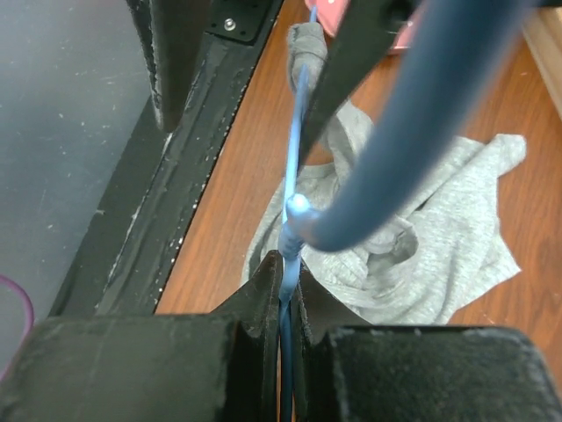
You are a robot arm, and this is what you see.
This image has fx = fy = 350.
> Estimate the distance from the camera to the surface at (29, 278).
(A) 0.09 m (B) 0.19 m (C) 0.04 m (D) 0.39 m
D
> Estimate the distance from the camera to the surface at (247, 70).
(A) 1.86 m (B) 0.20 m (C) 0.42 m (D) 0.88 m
C
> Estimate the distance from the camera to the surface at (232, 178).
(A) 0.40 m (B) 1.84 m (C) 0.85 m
A
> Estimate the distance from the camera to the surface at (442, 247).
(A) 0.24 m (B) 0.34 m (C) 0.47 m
B
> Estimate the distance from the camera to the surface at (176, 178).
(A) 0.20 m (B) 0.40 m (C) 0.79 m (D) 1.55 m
B
